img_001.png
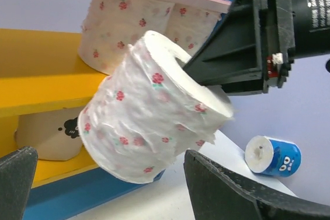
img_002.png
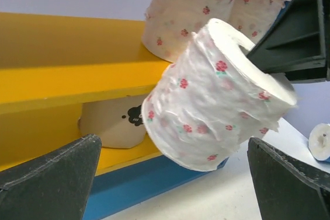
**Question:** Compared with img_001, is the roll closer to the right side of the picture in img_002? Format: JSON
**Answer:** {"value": "yes"}

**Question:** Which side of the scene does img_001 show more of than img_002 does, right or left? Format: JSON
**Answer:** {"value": "right"}

